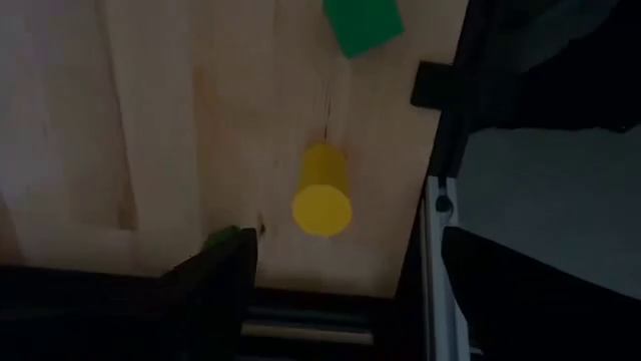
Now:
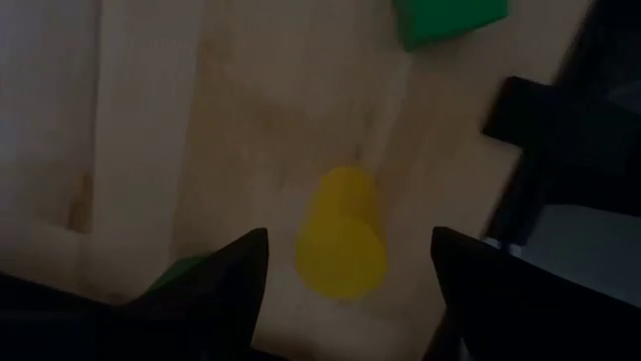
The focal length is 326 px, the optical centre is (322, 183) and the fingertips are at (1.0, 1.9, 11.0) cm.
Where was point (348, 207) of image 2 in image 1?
[322, 179]
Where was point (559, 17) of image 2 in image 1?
[449, 15]
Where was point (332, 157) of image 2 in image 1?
[307, 140]
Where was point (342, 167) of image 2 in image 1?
[315, 147]
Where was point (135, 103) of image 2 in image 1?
[154, 128]
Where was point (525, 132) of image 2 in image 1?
[440, 101]
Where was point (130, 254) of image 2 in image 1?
[171, 238]
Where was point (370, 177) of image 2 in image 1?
[337, 150]
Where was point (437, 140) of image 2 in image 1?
[380, 115]
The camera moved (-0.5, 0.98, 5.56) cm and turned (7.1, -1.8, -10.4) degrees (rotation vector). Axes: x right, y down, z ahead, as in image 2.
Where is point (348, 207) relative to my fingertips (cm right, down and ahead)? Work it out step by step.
Same point in image 1: (322, 179)
Lens distortion: small
Without the rotation = (322, 179) rotated by (-7.1, 1.8, 10.4) degrees = (329, 220)
Disparity in x = 329 − 348 = -19 px
Pixels from centre = 329 − 322 = 7 px
Depth = (focal length × move right − pixels from centre × move ahead) / disparity = (326 × (-0.5) − 7 × 5.56) / (-19) = (-163 − 38.92) / (-19) = -201.92 / (-19) = 10.6 cm
Right of the camera = (x − centre x) × depth / focal length = (348 − 322) × 10.6 / 326 = 0.8 cm
Down from the camera = (y − centre y) × depth / focal length = (207 − 183) × 10.6 / 326 = 0.8 cm
Offset = (right, down, depth) − fingertips = (0.8, 0.8, 10.6) − (1.0, 1.9, 11.0) = (-0.2, -1.1, -0.4) cm
Between the fingers? maybe
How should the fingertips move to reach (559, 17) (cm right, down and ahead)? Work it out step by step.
Same point in image 1: (449, 15)
Lens distortion: small
Without the rotation = (449, 15) rotated by (-7.1, 1.8, 10.4) degrees = (478, 86)
Disparity in x = 478 − 559 = -81 px
Pixels from centre = 478 − 322 = 156 px
Depth = (focal length × move right − pixels from centre × move ahead) / disparity = (326 × (-0.5) − 156 × 5.56) / (-81) = (-163 − 867.36) / (-81) = -1030.36 / (-81) = 12.7 cm
Right of the camera ≈ 9.4 cm
Down from the camera ≈ -6.6 cm
Offset = (right, down, depth) − fingertips = (9.4, -6.6, 12.7) − (1.0, 1.9, 11.0) = (8.4, -8.5, 1.7) cm
Between the fingers? no
